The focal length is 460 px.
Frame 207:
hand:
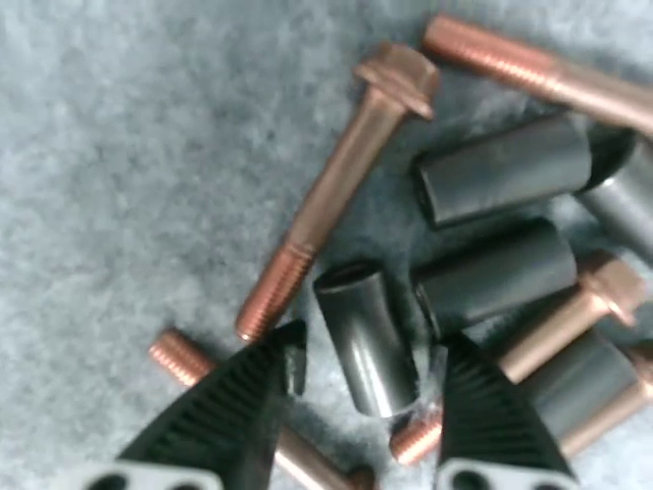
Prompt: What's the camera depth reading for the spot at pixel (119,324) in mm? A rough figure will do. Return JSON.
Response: {"result_mm": 105}

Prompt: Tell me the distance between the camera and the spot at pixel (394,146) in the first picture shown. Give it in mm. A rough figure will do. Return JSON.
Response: {"result_mm": 96}

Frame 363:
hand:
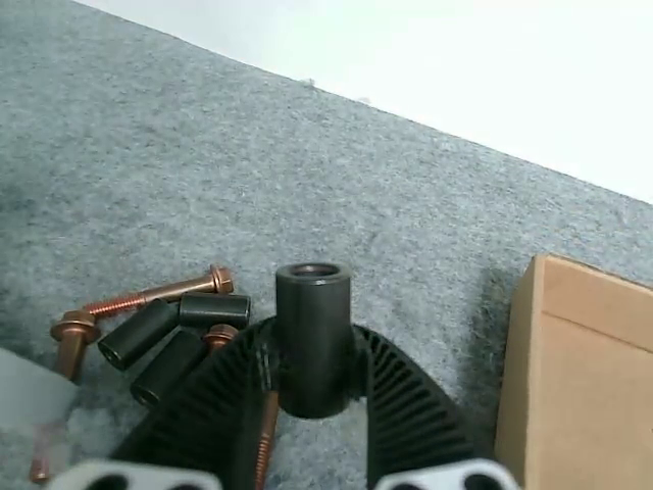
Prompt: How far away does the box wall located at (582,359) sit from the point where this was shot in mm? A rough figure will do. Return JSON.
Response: {"result_mm": 259}

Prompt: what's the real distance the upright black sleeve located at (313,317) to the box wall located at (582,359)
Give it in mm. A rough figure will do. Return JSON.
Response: {"result_mm": 207}

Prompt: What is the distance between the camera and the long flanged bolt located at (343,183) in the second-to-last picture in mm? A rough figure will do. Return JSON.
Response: {"result_mm": 91}

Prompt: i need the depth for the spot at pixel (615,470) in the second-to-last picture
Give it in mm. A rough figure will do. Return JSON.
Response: {"result_mm": 122}

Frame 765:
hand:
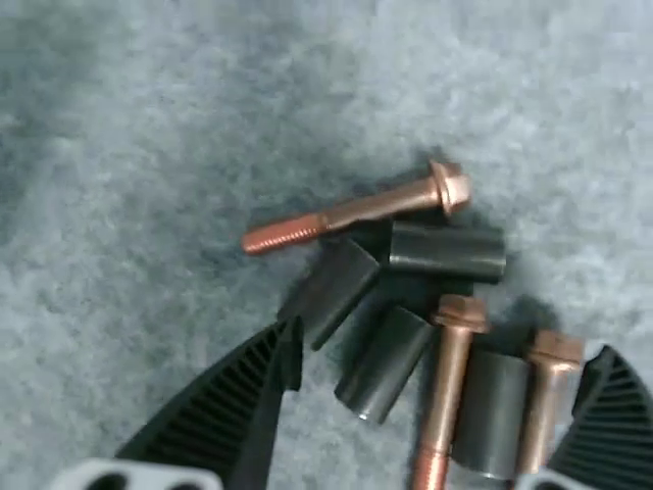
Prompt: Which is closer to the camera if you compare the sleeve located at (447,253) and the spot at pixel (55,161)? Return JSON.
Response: {"result": "sleeve located at (447,253)"}

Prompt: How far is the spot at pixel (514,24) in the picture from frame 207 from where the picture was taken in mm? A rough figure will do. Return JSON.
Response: {"result_mm": 90}

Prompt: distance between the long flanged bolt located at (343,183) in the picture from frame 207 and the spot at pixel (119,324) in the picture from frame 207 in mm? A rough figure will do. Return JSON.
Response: {"result_mm": 61}

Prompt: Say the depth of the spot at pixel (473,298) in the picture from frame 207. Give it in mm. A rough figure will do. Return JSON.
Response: {"result_mm": 99}

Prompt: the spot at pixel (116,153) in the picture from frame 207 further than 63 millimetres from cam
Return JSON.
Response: {"result": true}

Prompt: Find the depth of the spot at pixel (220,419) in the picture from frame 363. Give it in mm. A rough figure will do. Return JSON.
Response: {"result_mm": 88}

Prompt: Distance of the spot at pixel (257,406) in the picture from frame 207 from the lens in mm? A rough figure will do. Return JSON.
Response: {"result_mm": 91}

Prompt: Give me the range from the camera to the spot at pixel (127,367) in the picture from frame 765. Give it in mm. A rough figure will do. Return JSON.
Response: {"result_mm": 151}

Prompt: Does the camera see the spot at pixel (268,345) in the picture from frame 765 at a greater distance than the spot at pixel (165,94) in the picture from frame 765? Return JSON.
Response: {"result": false}

